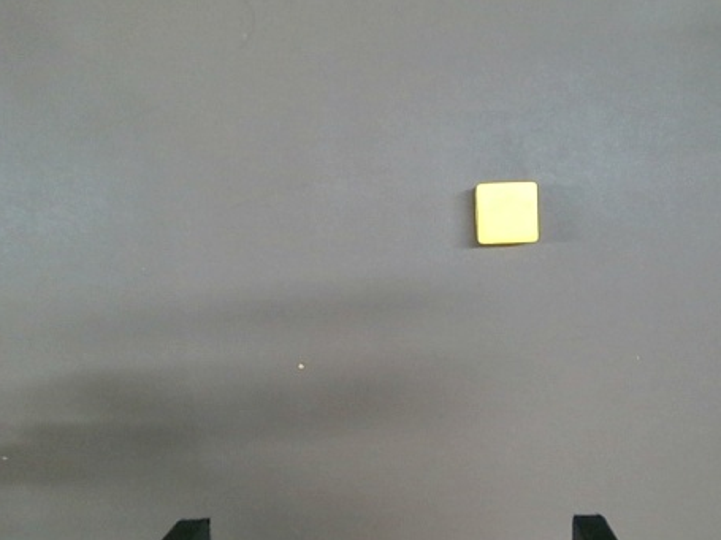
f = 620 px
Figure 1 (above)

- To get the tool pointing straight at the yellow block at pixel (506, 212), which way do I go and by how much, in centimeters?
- Right 7.4 cm, up 9.5 cm.
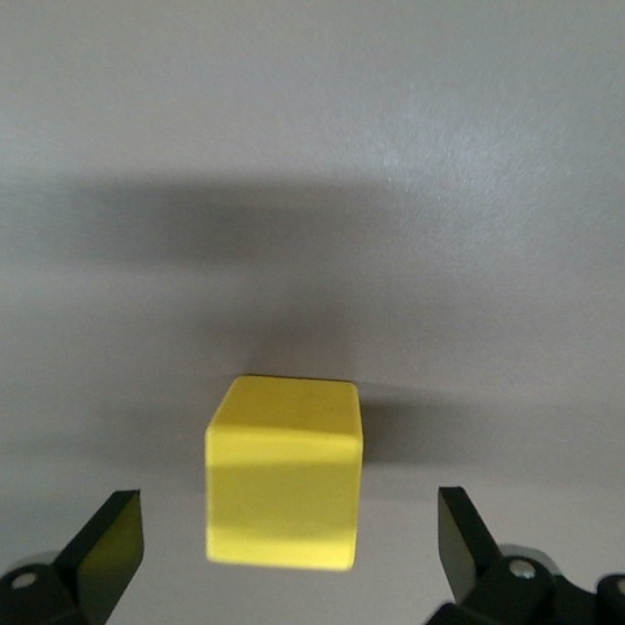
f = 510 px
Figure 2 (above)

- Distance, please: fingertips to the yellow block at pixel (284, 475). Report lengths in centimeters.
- 0.7 cm.
